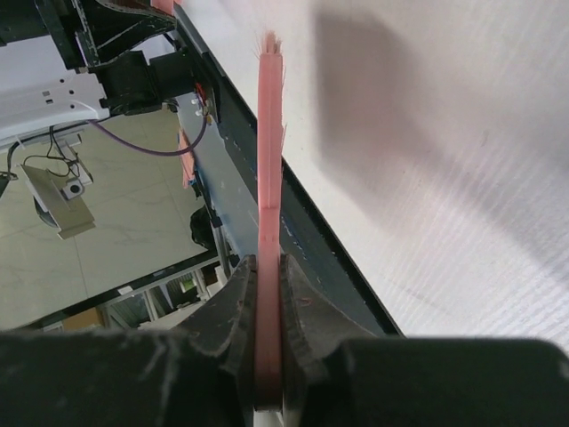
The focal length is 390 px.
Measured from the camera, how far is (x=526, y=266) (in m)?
0.159

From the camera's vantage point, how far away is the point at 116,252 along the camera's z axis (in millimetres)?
2852

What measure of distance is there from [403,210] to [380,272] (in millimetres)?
70

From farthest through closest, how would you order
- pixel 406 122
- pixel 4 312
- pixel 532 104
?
pixel 4 312 → pixel 406 122 → pixel 532 104

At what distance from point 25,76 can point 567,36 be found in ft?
1.849

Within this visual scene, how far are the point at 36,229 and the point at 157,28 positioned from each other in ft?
10.256

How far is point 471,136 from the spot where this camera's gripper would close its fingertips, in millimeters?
98

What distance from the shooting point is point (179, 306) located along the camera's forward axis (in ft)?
9.385

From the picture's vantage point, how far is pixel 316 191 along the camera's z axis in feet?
1.089

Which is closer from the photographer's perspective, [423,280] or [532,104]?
[532,104]

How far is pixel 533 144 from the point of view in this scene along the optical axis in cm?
13.6

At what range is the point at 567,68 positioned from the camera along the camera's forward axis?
117 millimetres

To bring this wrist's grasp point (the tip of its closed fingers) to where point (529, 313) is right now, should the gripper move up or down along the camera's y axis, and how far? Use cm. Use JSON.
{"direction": "down", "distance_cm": 2.6}

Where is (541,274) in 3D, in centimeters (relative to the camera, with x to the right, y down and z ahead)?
(10.1, 2.4, 15.3)

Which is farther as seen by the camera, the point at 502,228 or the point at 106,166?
the point at 106,166

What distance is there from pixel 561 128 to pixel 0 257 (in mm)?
3440

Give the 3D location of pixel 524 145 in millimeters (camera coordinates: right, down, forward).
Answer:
(86, -25, 139)

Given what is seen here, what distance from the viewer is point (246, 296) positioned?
9.8 centimetres

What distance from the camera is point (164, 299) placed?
2.842 meters

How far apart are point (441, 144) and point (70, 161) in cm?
99.9

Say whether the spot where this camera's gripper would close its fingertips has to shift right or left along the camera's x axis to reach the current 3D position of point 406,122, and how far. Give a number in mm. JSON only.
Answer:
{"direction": "right", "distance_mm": 68}

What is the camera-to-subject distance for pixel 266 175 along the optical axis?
0.144 m

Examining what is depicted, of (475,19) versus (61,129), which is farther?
(61,129)

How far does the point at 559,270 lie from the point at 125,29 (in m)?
0.338

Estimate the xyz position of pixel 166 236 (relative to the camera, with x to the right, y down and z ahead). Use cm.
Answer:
(-93.7, 17.1, 295.9)

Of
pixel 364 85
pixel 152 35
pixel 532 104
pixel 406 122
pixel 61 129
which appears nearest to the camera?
pixel 532 104

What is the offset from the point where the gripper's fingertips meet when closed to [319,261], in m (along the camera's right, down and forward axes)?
(0.043, 0.033, 0.249)
